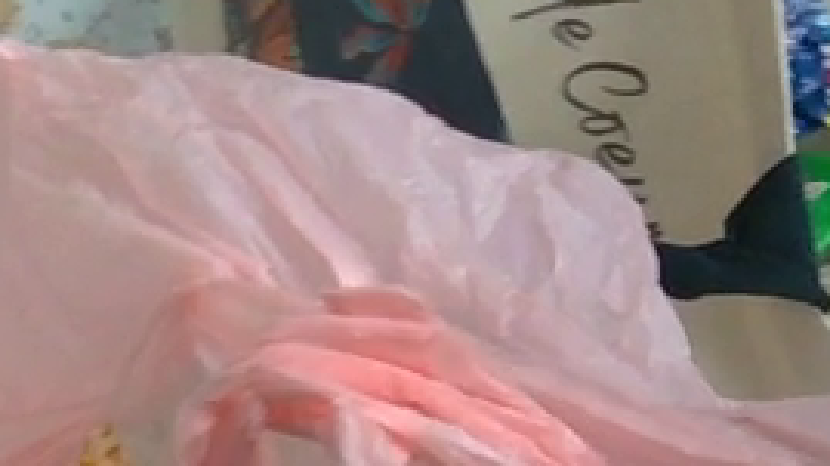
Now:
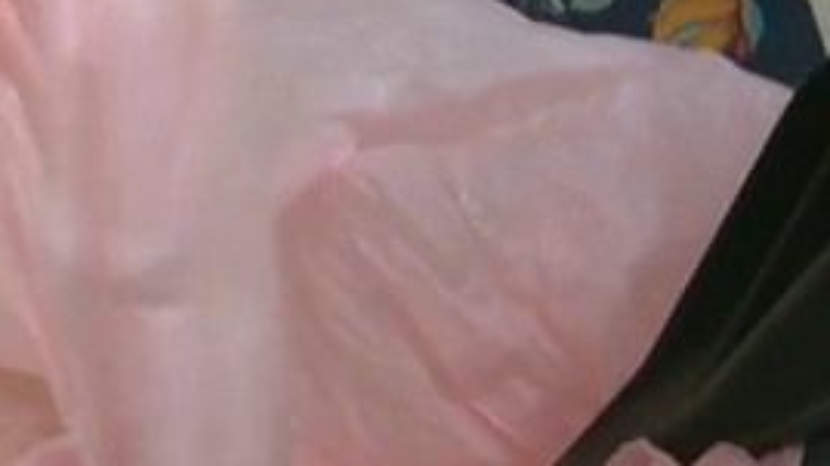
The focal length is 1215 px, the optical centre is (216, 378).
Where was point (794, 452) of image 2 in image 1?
moved
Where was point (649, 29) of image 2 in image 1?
hidden
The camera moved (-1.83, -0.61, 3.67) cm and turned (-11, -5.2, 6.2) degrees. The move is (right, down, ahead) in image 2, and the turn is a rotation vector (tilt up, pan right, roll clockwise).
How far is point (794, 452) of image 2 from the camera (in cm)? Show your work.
In image 1: it moved, so can't triangulate
Depth ≈ 13.3 cm
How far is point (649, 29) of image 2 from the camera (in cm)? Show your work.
In image 1: hidden, so can't triangulate
Depth ≈ 31.5 cm
